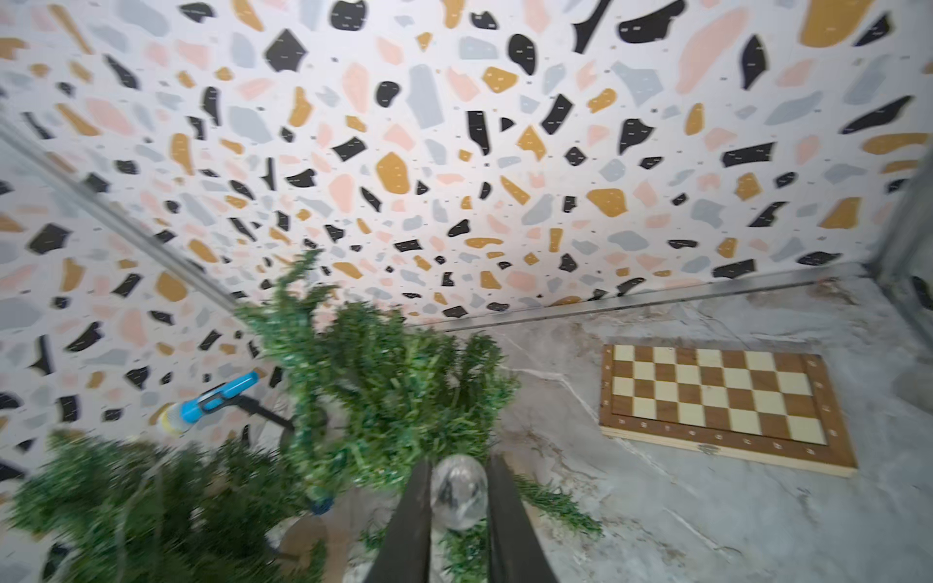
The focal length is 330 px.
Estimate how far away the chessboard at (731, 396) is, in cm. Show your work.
Real size ≈ 12.8 cm
Edge pixels: (722, 455), (739, 350)
Size in pixels = √((739 - 722)² + (455 - 350)²) = 106 px
Distance from the camera = focal length × real size / size in pixels = 330 × 12.8 / 106 = 39.8 cm
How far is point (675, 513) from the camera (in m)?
0.381
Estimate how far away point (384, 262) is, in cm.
65.0
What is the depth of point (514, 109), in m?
0.410
